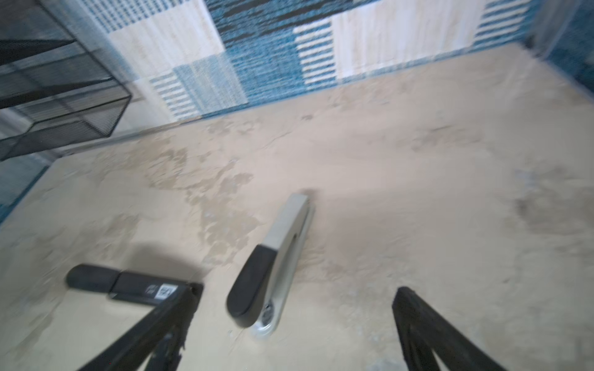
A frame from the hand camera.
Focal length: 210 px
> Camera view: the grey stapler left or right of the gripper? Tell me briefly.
From what I can see, left.
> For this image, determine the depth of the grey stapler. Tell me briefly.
20.7 cm from the camera.
